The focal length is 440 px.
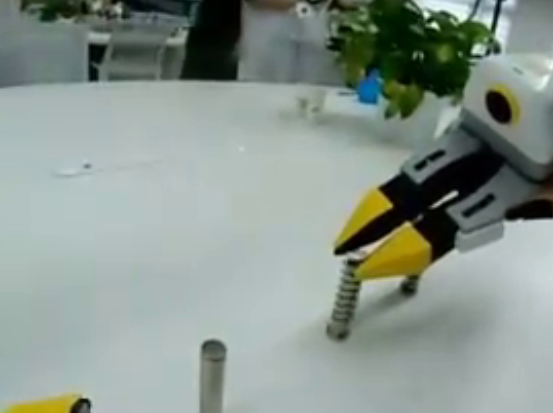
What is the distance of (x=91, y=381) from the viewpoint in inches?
8.40

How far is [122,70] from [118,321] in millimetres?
2923

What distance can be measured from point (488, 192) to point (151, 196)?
336mm

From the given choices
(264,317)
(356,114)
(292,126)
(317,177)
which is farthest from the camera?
(356,114)

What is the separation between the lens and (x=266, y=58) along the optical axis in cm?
147.1

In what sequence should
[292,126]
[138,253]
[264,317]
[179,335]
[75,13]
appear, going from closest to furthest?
[179,335] < [264,317] < [138,253] < [292,126] < [75,13]

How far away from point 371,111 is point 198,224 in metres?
0.953

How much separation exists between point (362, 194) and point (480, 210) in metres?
0.316

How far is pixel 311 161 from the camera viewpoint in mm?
667

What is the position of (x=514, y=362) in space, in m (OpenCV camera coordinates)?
(0.171, 0.117, 0.269)

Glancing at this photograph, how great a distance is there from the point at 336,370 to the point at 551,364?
17.2 centimetres

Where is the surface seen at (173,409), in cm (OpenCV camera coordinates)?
(-5.8, 10.6, 20.8)

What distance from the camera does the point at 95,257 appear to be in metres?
0.328

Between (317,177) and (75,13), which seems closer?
(317,177)

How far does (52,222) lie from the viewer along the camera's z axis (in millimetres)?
364

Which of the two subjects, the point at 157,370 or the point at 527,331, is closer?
the point at 157,370

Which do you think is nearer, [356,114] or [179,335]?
[179,335]

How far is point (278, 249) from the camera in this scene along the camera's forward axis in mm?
388

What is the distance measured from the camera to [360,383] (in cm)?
24.4

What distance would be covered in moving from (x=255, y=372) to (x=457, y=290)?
0.691 ft

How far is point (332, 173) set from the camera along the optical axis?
0.623 meters

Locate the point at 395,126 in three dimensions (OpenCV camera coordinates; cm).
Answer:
(24.7, -17.0, 87.7)

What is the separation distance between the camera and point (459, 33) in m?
0.769
